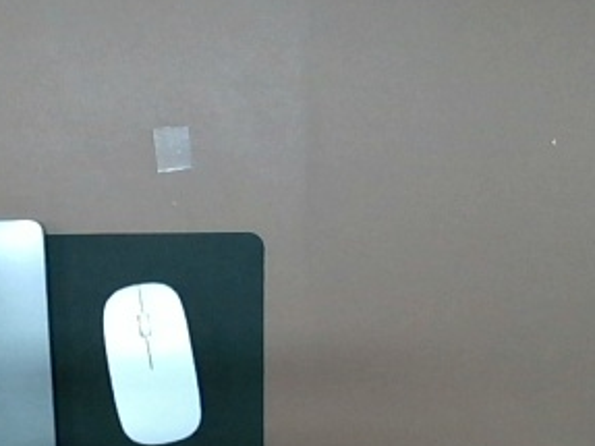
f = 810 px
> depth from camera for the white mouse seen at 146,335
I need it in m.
0.544 m or so.
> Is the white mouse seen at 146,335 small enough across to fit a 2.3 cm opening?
no
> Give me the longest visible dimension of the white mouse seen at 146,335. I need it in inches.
I'd guess 4.4 in.
